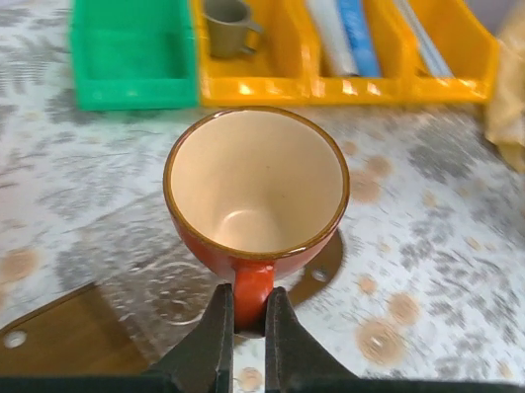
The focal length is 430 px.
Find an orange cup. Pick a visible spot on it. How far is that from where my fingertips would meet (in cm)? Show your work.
Where the fingertips would meet: at (253, 295), depth ≈ 14.9 cm
Orange cup: at (256, 168), depth ≈ 16.6 cm
Forward = object depth - fingertip depth = 16.6 - 14.9 = 1.7 cm
Right of the fingertips ≈ 0.1 cm
Down from the fingertips ≈ -4.7 cm
Total distance = sqrt(forward^2 + right^2 + down^2) = sqrt(1.7^2 + 0.1^2 + (-4.7)^2) = 5.0 cm
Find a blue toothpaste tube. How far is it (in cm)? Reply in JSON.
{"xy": [358, 37], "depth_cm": 52.0}
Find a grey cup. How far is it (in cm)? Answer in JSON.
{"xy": [235, 27], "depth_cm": 48.9}
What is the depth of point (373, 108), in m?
0.529
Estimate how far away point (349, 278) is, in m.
0.389
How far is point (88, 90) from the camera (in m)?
0.413
